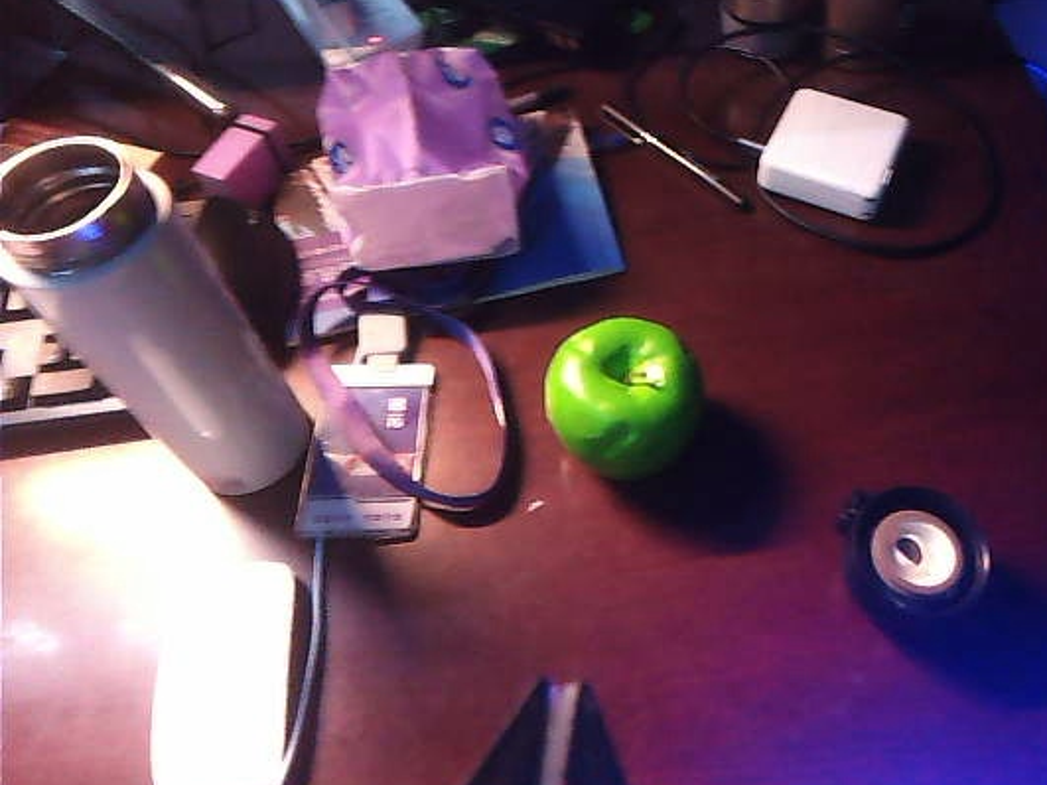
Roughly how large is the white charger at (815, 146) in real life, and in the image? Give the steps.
Real size ≈ 8.0 cm
Endpoints: (773, 133), (892, 171)
Apparent size = √((892 − 773)² + (171 − 133)²) = 125 px
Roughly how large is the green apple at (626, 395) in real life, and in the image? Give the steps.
Real size ≈ 8.1 cm
Endpoints: (567, 337), (682, 451)
Apparent size = √((682 − 567)² + (451 − 337)²) = 162 px
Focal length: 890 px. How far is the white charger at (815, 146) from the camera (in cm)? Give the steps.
Depth = focal length × real size ÷ apparent size = 890 × 8.0 ÷ 125 = 57.0 cm
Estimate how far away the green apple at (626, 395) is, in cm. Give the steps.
Depth = focal length × real size ÷ apparent size = 890 × 8.1 ÷ 162 = 44.5 cm
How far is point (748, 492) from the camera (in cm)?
47.4
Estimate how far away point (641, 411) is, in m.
0.426
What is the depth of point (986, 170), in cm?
60.8
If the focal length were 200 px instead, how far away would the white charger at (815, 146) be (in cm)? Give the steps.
Depth = focal length × real size ÷ apparent size = 200 × 8.0 ÷ 125 = 12.8 cm
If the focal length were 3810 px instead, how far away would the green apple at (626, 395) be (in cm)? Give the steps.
Depth = focal length × real size ÷ apparent size = 3810 × 8.1 ÷ 162 = 190.5 cm
